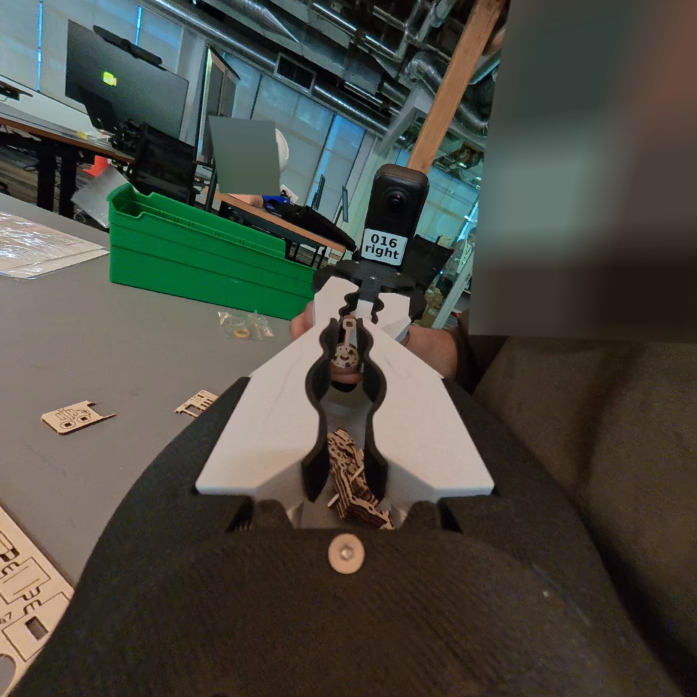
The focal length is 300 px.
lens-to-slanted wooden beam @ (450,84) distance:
234.3 cm
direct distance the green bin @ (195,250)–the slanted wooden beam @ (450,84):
291.4 cm
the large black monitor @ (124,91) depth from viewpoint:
428.4 cm
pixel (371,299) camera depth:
25.4 cm
